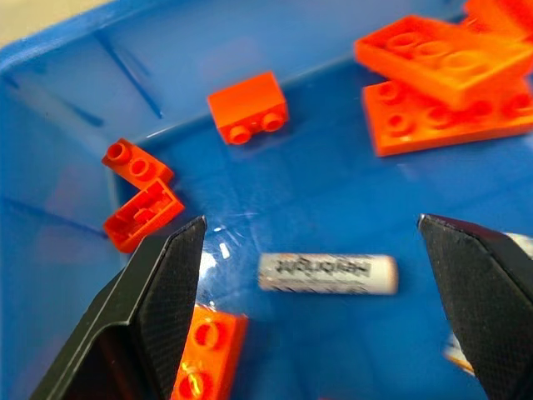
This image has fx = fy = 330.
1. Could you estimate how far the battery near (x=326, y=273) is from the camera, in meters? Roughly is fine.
Approximately 0.13 meters.
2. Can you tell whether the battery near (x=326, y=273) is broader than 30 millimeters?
Nope.
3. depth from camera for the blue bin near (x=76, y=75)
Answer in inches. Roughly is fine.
Approximately 5 inches.
